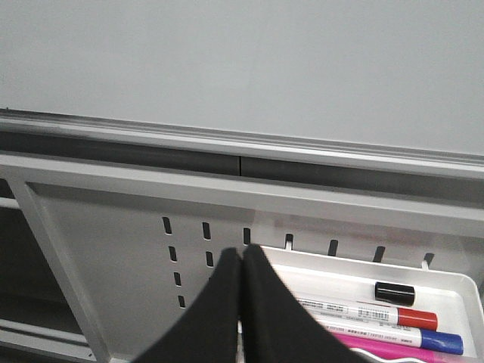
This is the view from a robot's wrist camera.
1. Would the white tray at column 454, row 291 mostly fit inside a crop of the image's right half?
yes
2. If the loose black cap at column 393, row 293 is the target, is a leftward correction in the camera view the wrong move?
yes
